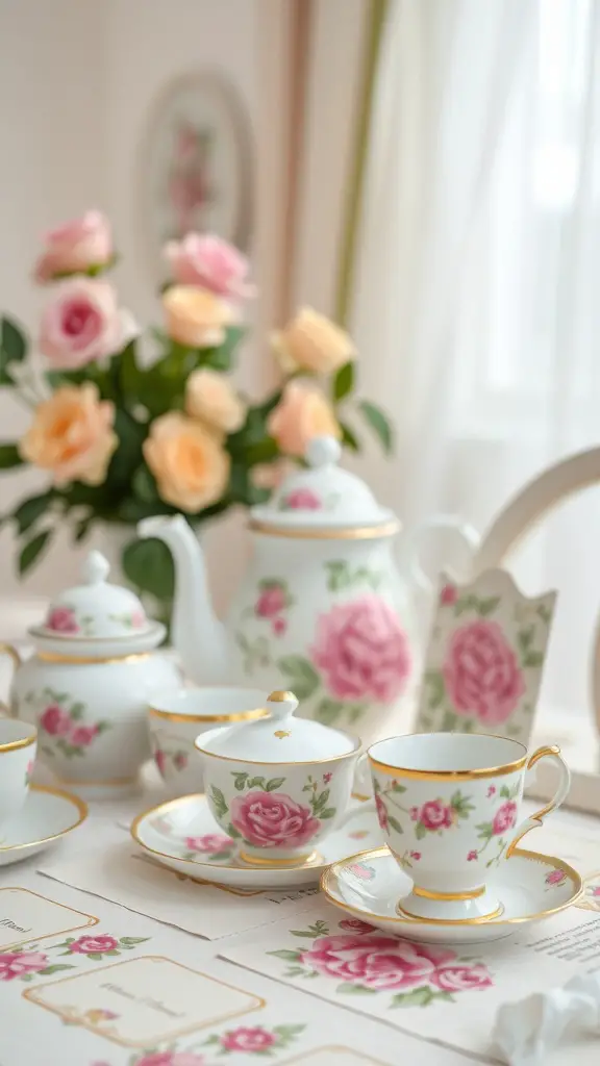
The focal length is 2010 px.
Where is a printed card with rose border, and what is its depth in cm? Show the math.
Location: (484, 657)
Edges: (466, 731), (506, 574)
Apparent span = √((506 − 466)² + (731 − 574)²) = 162 px
True span ≈ 10.9 cm
Depth = focal length × true span / apparent span = 2010 × 10.9 / 162 = 135.2 cm
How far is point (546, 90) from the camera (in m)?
1.836
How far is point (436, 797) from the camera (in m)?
1.028
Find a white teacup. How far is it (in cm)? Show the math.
Location: (455, 815)
Edges: (440, 918), (466, 735)
Apparent span = √((466 − 440)² + (918 − 735)²) = 185 px
True span ≈ 9.6 cm
Depth = focal length × true span / apparent span = 2010 × 9.6 / 185 = 104.3 cm
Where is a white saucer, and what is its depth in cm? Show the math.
Location: (510, 884)
Edges: (323, 890), (579, 896)
Apparent span = √((579 − 323)² + (896 − 890)²) = 256 px
True span ≈ 13.8 cm
Depth = focal length × true span / apparent span = 2010 × 13.8 / 256 = 108.4 cm
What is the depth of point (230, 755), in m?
1.116
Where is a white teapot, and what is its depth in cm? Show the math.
Location: (307, 601)
Edges: (253, 507), (384, 735)
Apparent span = √((384 − 253)² + (735 − 507)²) = 263 px
True span ≈ 18.0 cm
Depth = focal length × true span / apparent span = 2010 × 18.0 / 263 = 137.6 cm
